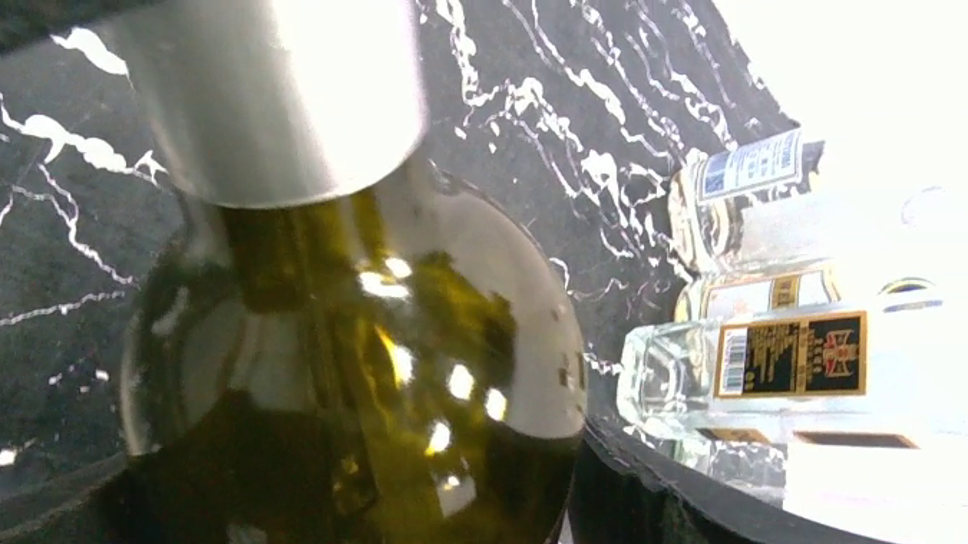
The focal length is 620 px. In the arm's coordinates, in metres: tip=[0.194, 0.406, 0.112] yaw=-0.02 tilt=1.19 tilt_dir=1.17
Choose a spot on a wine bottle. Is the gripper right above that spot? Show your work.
Wine bottle: pixel (356, 376)
Where the gripper would land: (219, 435)
Gap right in the picture ≈ -0.053 m, ignoring height (the point only appears right of the landing spot because of the viewpoint)
Gap up in the picture ≈ 0.002 m
Picture right, in the arm's axes = (cos(yaw), sin(yaw)) = (cos(-0.02), sin(-0.02)) = (1.000, -0.020)
Picture up, in the arm's axes = (-sin(yaw), cos(yaw)) = (0.020, 1.000)
Move = gap right × picture right + gap up × picture up = -0.053 × (1.000, -0.020) + 0.002 × (0.020, 1.000) = (-0.053, 0.003) m
Goal = tip + move = (0.194, 0.406) + (-0.053, 0.003) = (0.141, 0.409) m
Distance to move = √((-0.053)² + 0.003²) = 0.053 m
Lined up (within 0.02 m)? 0.053 ≥ 0.02, so no
